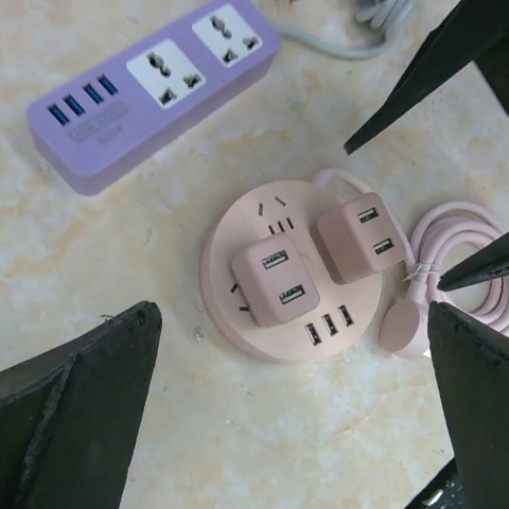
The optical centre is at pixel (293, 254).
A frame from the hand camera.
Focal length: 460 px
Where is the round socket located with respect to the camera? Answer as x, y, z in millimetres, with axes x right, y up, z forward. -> -5, 28, 274
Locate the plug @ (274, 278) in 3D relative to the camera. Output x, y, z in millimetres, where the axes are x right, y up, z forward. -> -9, -11, 214
